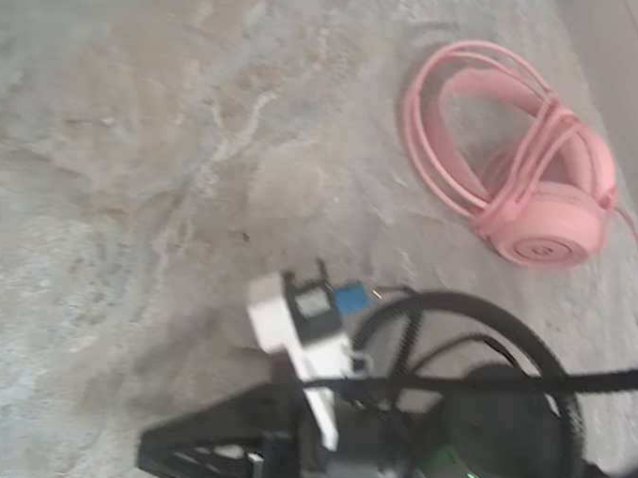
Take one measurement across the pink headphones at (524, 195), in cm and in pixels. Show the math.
Real size ~ 14.5 cm
Opposite edges: (483, 237), (592, 129)
Apparent size = sqrt((592 - 483)**2 + (237 - 129)**2) = 153 px
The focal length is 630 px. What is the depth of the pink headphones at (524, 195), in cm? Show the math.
Distance from the camera = focal length * real size / apparent size = 630 * 14.5 / 153 = 59.7 cm
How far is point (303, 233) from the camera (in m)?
0.523
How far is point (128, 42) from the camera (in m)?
0.494
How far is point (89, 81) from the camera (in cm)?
46.9
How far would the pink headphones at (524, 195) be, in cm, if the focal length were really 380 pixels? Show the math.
Distance from the camera = focal length * real size / apparent size = 380 * 14.5 / 153 = 36.0 cm
